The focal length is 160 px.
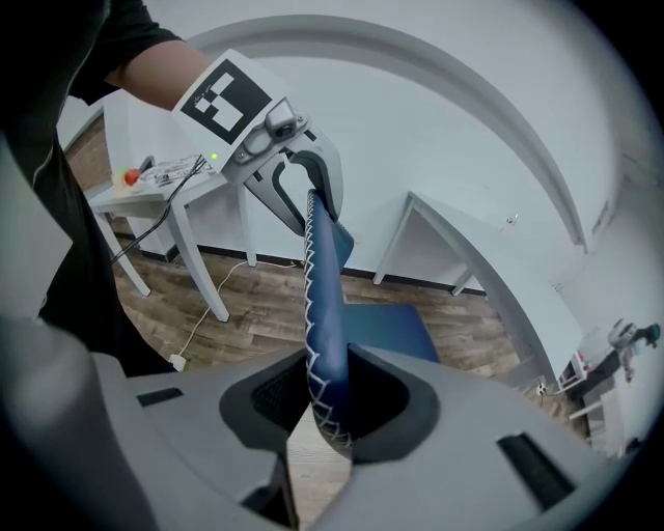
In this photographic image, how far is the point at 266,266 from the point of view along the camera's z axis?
119.8cm

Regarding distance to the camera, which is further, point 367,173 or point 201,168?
point 367,173

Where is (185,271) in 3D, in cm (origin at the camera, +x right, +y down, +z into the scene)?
(-117.0, 2.7, 98.5)

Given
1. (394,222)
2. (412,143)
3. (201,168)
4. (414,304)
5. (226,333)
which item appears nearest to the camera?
(201,168)

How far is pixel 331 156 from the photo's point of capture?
145 millimetres

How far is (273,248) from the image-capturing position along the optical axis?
1139 mm

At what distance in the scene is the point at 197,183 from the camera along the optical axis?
0.41 m

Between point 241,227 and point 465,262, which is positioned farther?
point 241,227

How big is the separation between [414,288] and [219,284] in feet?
5.28

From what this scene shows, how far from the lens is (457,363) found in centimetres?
84.8

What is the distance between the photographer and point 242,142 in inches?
4.02

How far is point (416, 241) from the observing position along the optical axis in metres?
1.06

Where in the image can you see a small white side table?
[180,220]

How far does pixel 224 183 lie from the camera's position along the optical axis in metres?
0.58

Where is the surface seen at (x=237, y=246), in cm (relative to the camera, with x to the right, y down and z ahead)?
(-74.8, -17.0, 112.7)

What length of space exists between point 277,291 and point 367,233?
741mm

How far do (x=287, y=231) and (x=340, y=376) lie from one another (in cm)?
107.0

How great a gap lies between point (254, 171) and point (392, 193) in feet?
3.01
